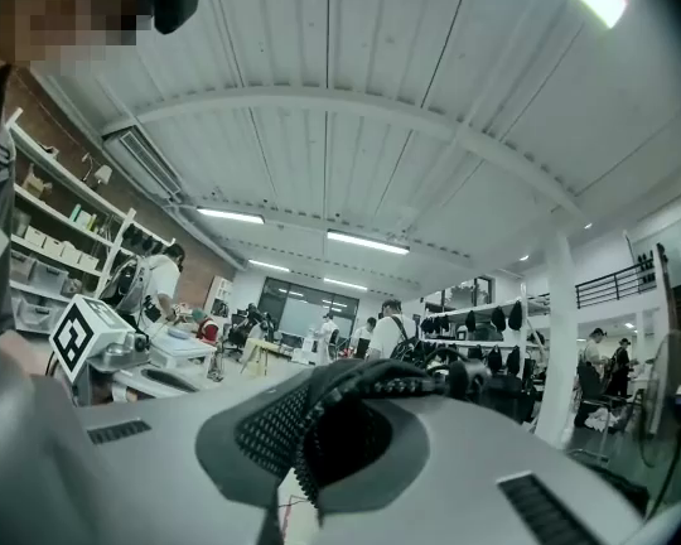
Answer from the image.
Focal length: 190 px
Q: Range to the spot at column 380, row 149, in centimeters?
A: From the lens, the spot at column 380, row 149 is about 164 cm away.
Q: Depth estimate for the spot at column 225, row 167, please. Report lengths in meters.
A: Measured from the camera, the spot at column 225, row 167 is 2.12 m away.
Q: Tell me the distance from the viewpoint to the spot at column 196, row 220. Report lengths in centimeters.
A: From the lens, the spot at column 196, row 220 is about 349 cm away.
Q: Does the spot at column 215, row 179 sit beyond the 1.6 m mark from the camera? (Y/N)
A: Y.
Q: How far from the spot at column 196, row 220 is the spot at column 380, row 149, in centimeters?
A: The estimated distance from the spot at column 196, row 220 to the spot at column 380, row 149 is 403 cm.
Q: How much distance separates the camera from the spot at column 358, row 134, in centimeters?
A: The range from the camera to the spot at column 358, row 134 is 153 cm.
